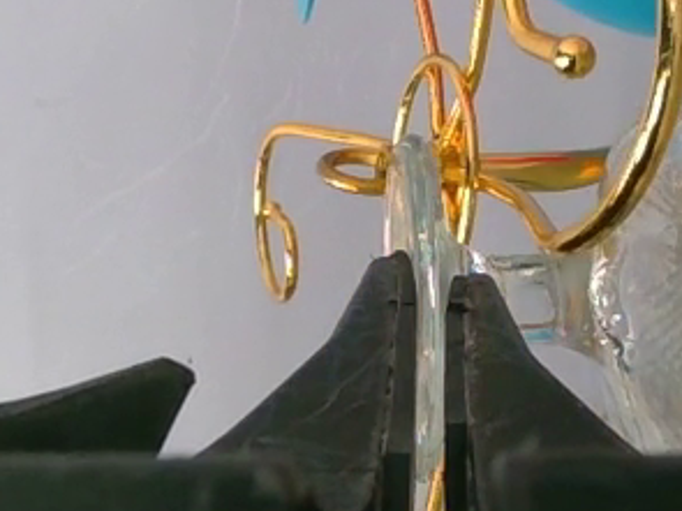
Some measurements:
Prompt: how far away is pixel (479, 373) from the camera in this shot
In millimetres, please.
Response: 102 millimetres

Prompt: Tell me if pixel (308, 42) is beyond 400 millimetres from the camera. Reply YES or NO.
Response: YES

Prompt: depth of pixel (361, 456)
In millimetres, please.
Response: 82 millimetres

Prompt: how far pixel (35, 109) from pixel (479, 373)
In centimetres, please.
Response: 59.0 centimetres

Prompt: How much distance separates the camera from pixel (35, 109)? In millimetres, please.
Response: 645 millimetres

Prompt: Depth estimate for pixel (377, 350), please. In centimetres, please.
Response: 10.9 centimetres

